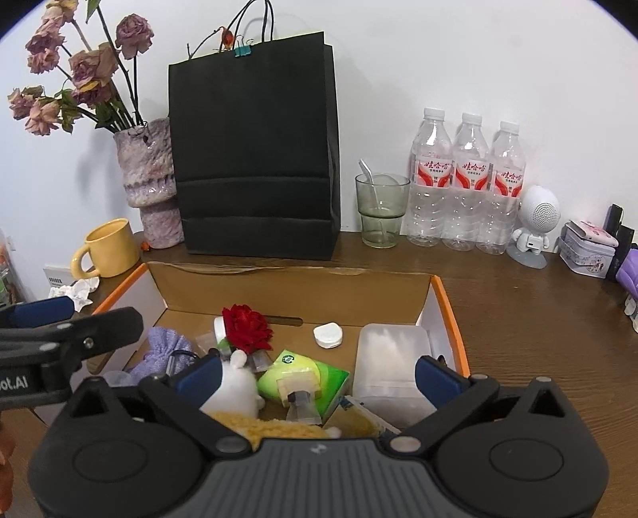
Jaw opening for the small white case at pixel (328, 336)? In cm, please. A rough figure will do. Answer in a sentence. In reality, the small white case at pixel (328, 336) is 3 centimeters wide.
How far into the scene is the green tissue pack at pixel (331, 380), counting from the camera? In cm, please. A rough figure will do. Answer in a sentence. The range from the camera to the green tissue pack at pixel (331, 380) is 24 centimeters.
Can you see whether the small white case at pixel (328, 336) or the white plush toy at pixel (235, 387) is farther from the camera? Answer in a sentence. Checking the small white case at pixel (328, 336) against the white plush toy at pixel (235, 387), the farther from the camera turns out to be the small white case.
If I drew a straight line from the black paper bag at pixel (255, 159) to the white plush toy at pixel (235, 387), how long would it be? In cm, please. A rough figure will do. Answer in a sentence. As the crow flies, the black paper bag at pixel (255, 159) to the white plush toy at pixel (235, 387) is 31 centimeters.
